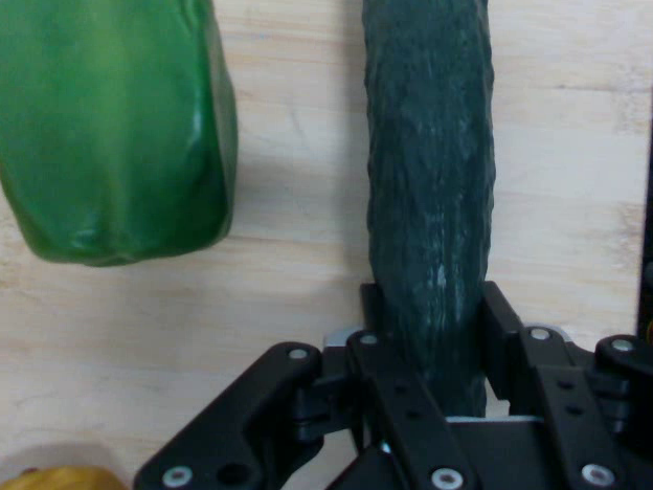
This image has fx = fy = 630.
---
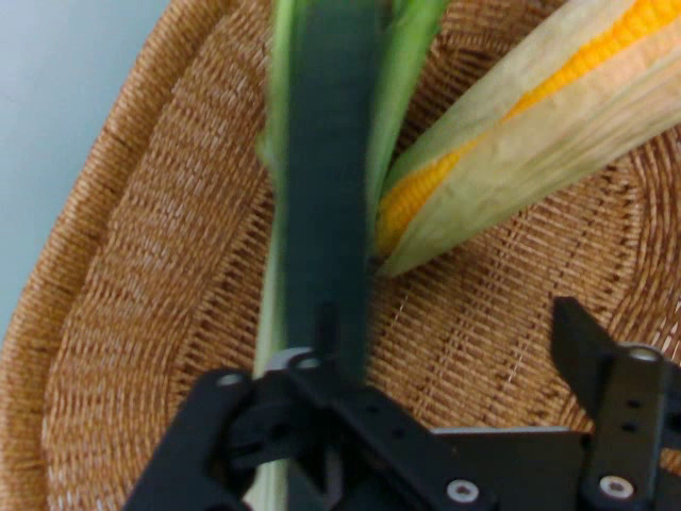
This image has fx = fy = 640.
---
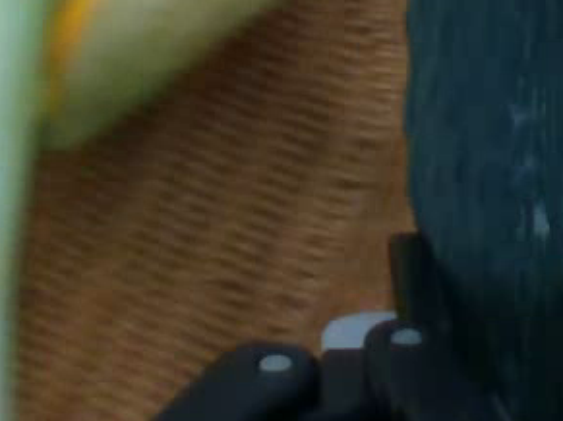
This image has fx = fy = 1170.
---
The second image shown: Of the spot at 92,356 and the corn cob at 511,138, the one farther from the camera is the spot at 92,356.
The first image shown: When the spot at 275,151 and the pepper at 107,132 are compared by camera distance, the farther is the spot at 275,151.
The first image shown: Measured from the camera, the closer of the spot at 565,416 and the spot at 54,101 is the spot at 565,416.
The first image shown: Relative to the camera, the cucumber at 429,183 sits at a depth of 6.9 inches.
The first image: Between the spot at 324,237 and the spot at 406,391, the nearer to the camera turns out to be the spot at 406,391.
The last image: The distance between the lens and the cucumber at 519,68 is 6.6 inches.
